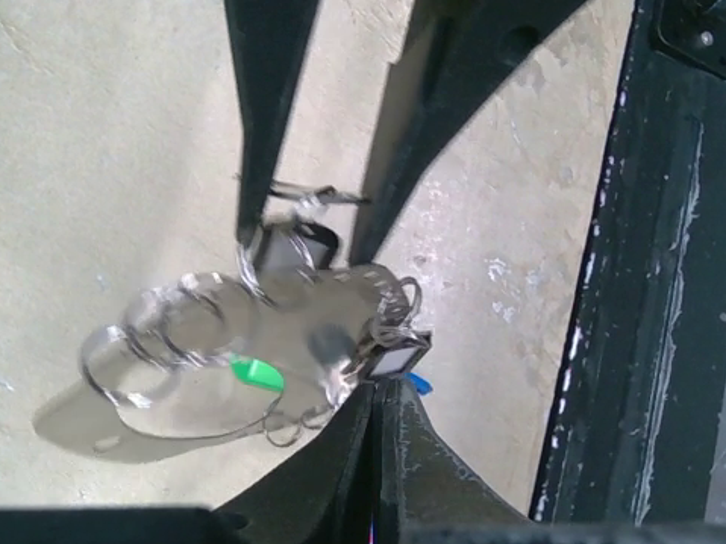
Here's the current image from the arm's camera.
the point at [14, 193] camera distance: 29.4 cm
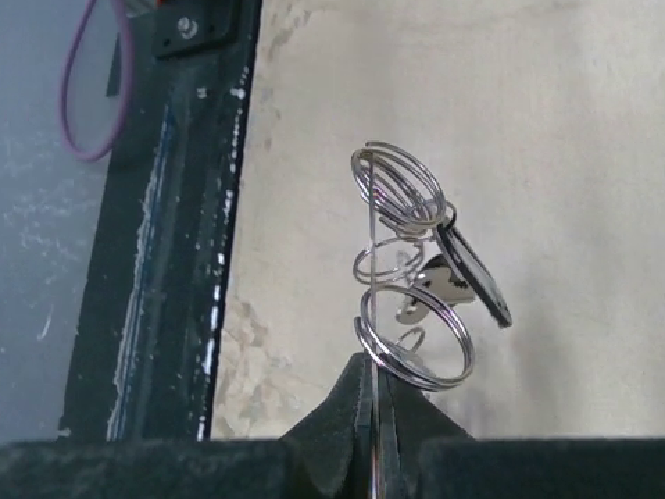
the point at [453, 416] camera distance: 26.9 cm
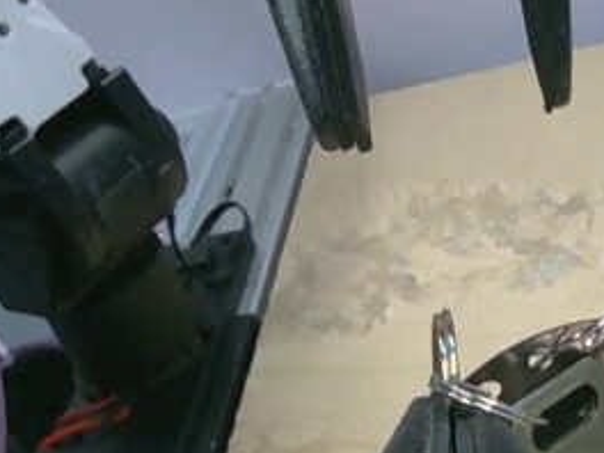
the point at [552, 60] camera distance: 14.0 cm
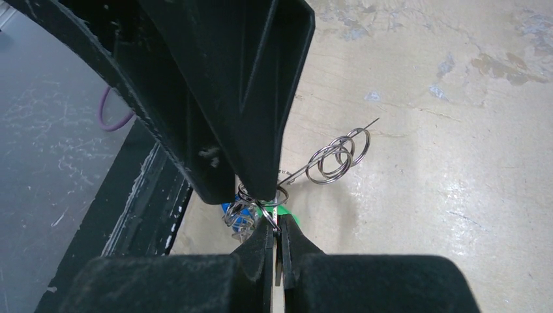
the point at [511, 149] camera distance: 27.0 cm
